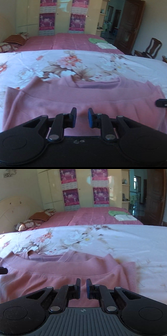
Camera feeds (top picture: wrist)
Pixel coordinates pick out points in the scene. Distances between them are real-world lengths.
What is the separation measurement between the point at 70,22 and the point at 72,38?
96.7cm

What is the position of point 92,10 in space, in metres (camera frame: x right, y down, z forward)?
(0.227, -1.872, 1.907)

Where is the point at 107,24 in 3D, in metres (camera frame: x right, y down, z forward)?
(1.128, -2.753, 3.790)

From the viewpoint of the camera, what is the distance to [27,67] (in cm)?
30.1

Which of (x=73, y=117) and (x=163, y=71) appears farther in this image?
(x=163, y=71)

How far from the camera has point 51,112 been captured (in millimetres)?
188

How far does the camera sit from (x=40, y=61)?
33.7cm

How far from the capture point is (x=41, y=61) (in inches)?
13.31

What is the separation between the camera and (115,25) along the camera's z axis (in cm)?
409.4

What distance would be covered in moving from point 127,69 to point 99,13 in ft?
8.16

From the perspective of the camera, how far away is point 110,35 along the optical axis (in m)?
4.23

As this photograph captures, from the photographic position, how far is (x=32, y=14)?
62.37 inches

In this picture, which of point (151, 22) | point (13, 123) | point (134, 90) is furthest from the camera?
point (151, 22)

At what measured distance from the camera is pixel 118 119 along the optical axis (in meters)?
0.09

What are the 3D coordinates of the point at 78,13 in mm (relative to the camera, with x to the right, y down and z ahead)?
(-133, -1727, 1902)

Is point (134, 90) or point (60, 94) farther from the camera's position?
point (134, 90)

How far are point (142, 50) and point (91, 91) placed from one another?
9.533 feet

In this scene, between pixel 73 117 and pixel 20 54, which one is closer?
pixel 73 117

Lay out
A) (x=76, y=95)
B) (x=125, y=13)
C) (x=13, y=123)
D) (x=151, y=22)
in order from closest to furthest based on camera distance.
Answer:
(x=13, y=123)
(x=76, y=95)
(x=151, y=22)
(x=125, y=13)

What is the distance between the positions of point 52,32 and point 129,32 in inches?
93.13

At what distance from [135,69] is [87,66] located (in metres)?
0.24

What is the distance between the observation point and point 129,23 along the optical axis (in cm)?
242.2

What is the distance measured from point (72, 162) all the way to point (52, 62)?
0.34 m
